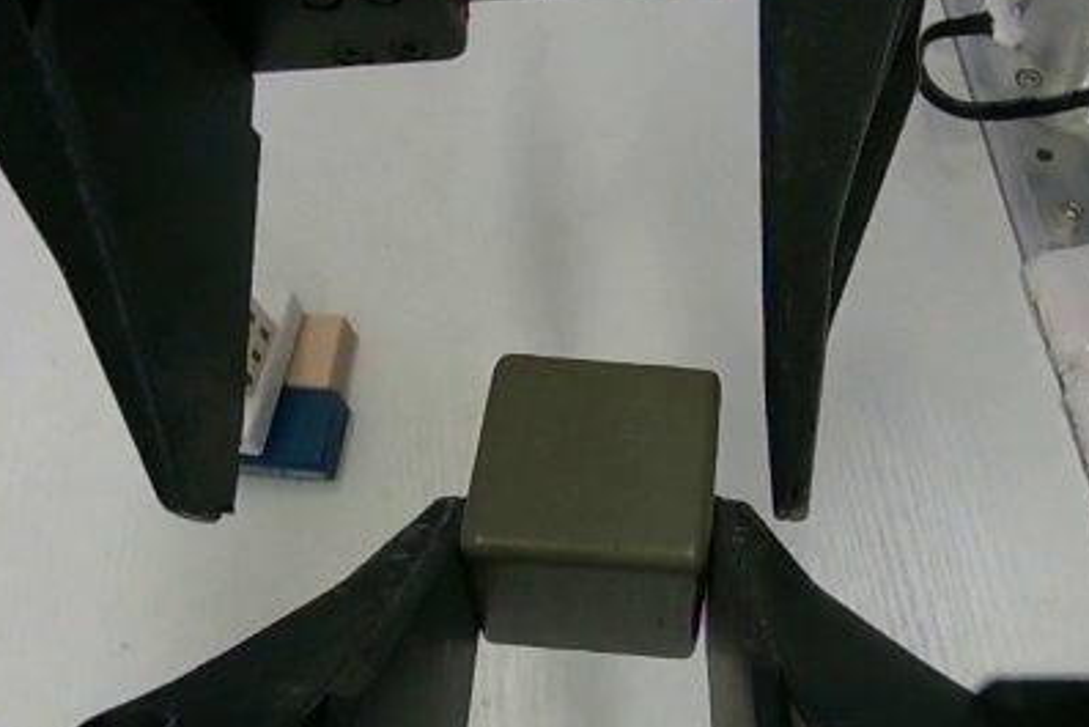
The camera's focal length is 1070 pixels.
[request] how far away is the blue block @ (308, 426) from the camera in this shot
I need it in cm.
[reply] Approx. 38.2 cm
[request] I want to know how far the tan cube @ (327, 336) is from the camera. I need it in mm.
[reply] Approx. 396 mm
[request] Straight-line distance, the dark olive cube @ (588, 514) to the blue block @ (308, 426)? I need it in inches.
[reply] Approx. 10.6 in
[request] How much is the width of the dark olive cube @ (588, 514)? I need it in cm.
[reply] Approx. 3.1 cm
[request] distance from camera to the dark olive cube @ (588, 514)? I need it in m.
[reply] Approx. 0.136 m
